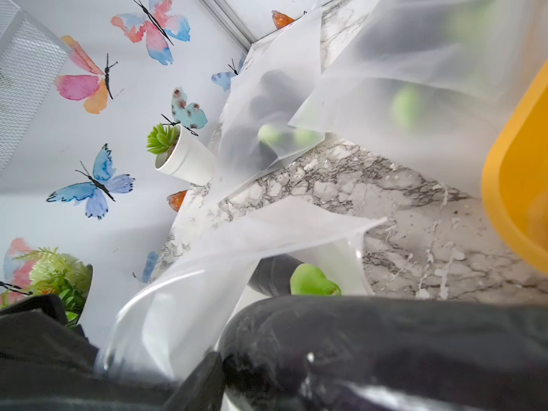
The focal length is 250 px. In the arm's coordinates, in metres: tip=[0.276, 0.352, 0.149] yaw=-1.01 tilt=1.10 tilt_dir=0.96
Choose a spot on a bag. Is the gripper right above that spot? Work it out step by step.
Bag: pixel (420, 91)
Going straight down, the gripper lands at: (408, 370)
Error right in the image ≈ 0.063 m
Error up in the image ≈ 0.199 m
Image right, in the arm's axes = (cos(yaw), sin(yaw)) = (cos(-1.01), sin(-1.01)) = (0.532, -0.847)
Image up, in the arm's axes = (-sin(yaw), cos(yaw)) = (0.847, 0.532)
Move = error right × image right + error up × image up = 0.063 × (0.532, -0.847) + 0.199 × (0.847, 0.532) = (0.202, 0.053) m
New position = tip + move = (0.276, 0.352) + (0.202, 0.053) = (0.478, 0.405) m
Distance to move = √(0.202² + 0.053²) = 0.209 m
Lined up (within 0.02 m)? 0.209 ≥ 0.02, so no
